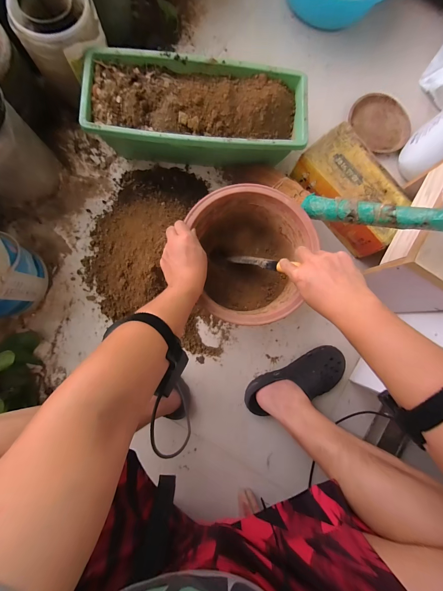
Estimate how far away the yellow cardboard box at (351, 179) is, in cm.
62.9
